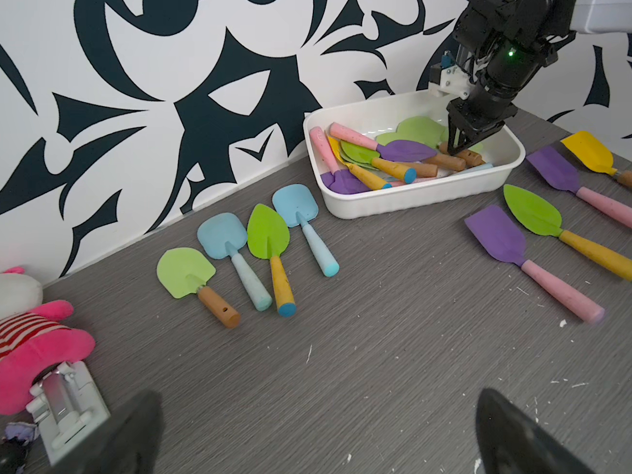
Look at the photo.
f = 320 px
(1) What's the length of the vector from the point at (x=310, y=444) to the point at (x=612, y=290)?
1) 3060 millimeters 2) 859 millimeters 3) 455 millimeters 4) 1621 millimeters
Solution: 3
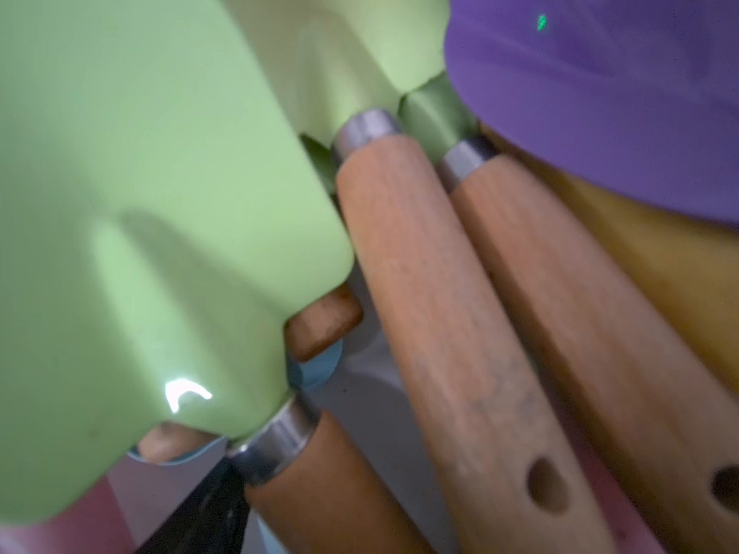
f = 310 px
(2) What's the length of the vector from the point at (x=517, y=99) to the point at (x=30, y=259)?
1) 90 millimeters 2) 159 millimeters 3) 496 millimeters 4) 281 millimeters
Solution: 1
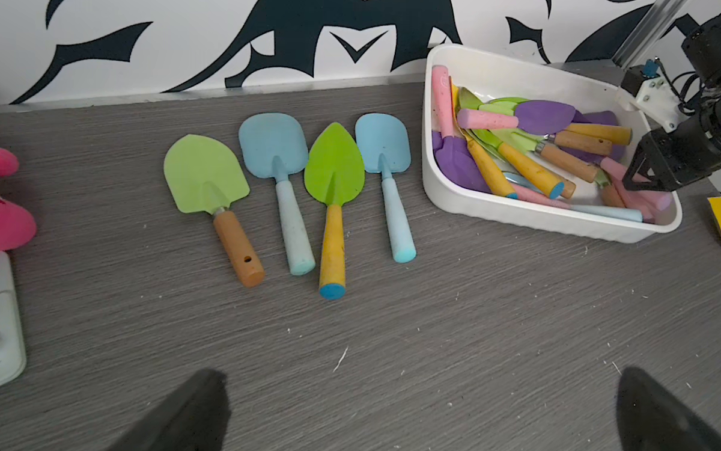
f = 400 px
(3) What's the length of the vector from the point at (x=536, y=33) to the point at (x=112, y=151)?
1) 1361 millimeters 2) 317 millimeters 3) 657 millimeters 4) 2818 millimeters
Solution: 3
